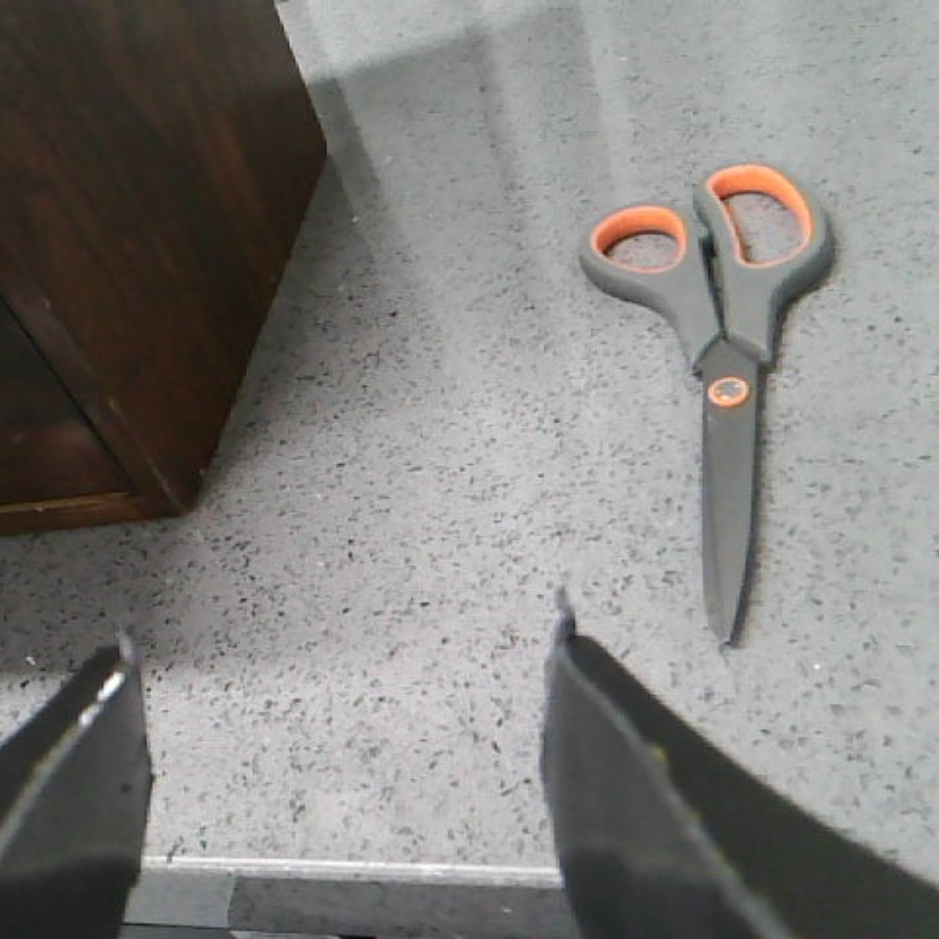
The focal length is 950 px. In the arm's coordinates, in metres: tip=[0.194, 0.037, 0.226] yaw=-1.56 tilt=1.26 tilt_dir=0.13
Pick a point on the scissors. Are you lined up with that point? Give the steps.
Scissors: at (715, 333)
Going straight down, the gripper lands: below the picture
Offset right in the picture ≈ 0.089 m
Offset up in the picture ≈ 0.177 m
Picture right, in the arm's axes = (cos(yaw), sin(yaw)) = (cos(-1.56), sin(-1.56)) = (0.011, -1.000)
Picture up, in the arm's axes = (-sin(yaw), cos(yaw)) = (1.000, 0.011)
Move = offset right · picture right + offset up · picture up = 0.089 · (0.011, -1.000) + 0.177 · (1.000, 0.011) = (0.178, -0.087) m
New position = tip + move = (0.194, 0.037) + (0.178, -0.087) = (0.372, -0.050) m
Length of the move = √(0.178² + (-0.087)²) = 0.198 m
Lined up (within 0.02 m)? 0.198 ≥ 0.02, so no
